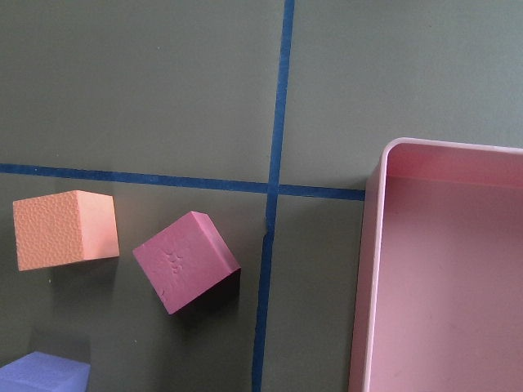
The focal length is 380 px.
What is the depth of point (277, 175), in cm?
36.5
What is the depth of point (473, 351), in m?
0.33
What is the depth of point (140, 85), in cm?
38.5
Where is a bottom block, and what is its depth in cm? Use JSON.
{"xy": [38, 371], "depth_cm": 33.3}
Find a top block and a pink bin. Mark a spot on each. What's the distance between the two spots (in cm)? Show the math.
Top block: at (66, 228), depth ≈ 31.6 cm
Pink bin: at (438, 318), depth ≈ 33.9 cm
Gap in the image plane ≈ 33.2 cm
Depth gap = 33.9 − 31.6 = 2.3 cm
Total distance = √(gap in the image plane² + depth gap²) = √(33.2² + 2.3²) = 33.3 cm
